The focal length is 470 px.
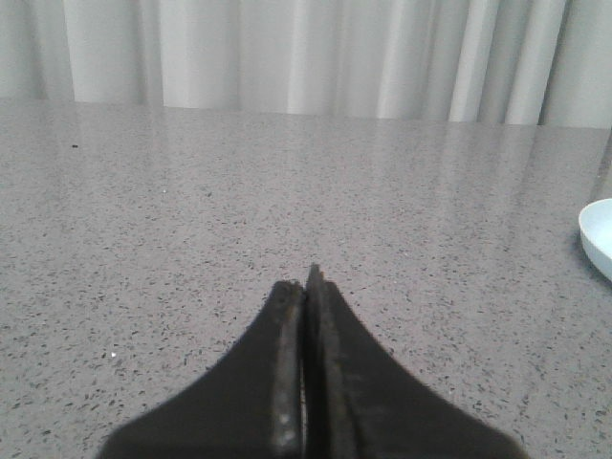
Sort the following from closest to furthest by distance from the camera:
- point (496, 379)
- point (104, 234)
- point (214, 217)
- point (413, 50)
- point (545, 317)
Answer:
point (496, 379)
point (545, 317)
point (104, 234)
point (214, 217)
point (413, 50)

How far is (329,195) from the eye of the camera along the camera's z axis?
407mm

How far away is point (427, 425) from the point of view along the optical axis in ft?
0.204

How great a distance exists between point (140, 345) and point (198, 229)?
12.3cm

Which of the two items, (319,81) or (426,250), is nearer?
(426,250)

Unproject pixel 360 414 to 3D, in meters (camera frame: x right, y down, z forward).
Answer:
(0.007, 0.028, 0.065)

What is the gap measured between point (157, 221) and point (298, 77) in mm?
396

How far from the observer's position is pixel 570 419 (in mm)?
196

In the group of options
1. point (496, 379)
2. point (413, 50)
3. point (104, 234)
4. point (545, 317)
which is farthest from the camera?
point (413, 50)

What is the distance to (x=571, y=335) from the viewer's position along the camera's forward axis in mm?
247

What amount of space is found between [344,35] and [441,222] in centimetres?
40.0

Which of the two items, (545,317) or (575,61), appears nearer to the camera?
(545,317)

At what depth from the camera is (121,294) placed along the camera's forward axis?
0.856ft

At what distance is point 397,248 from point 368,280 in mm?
50

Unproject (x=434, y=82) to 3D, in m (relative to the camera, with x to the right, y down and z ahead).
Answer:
(0.188, -0.185, 0.694)

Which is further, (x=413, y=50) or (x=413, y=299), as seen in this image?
(x=413, y=50)

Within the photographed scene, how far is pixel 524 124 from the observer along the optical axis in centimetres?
70.3

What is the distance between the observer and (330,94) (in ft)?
2.293

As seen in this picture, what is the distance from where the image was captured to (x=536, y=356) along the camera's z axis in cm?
23.0

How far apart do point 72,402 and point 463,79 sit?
640mm

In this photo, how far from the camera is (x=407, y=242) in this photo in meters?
0.333

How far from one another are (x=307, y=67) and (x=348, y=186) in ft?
0.997

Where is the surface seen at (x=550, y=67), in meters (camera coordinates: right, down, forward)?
(0.350, -0.203, 0.680)
